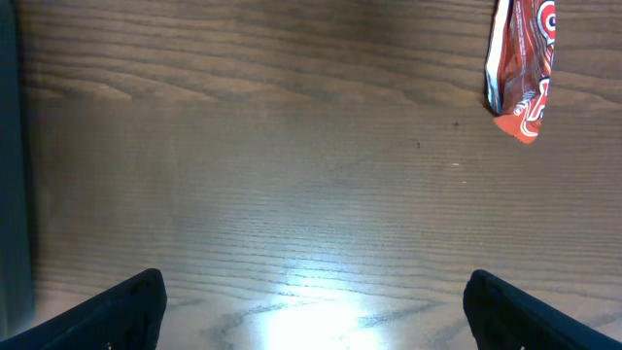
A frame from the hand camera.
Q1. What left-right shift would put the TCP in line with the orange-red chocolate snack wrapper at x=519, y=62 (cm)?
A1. The lateral offset of the orange-red chocolate snack wrapper at x=519, y=62 from the gripper fingertips is 17.9 cm to the right.

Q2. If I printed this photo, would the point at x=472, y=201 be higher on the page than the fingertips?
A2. Yes.

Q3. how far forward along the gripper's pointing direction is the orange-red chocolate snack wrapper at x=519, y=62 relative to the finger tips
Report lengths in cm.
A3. The approach-axis offset between the TCP and the orange-red chocolate snack wrapper at x=519, y=62 is 21.7 cm.

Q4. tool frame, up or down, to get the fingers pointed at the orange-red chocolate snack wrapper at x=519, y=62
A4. In the gripper's own frame, pointing straight at the orange-red chocolate snack wrapper at x=519, y=62 requires the gripper to move up.

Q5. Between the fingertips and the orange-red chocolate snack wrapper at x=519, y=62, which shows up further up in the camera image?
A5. The orange-red chocolate snack wrapper at x=519, y=62 is further up in the camera image.

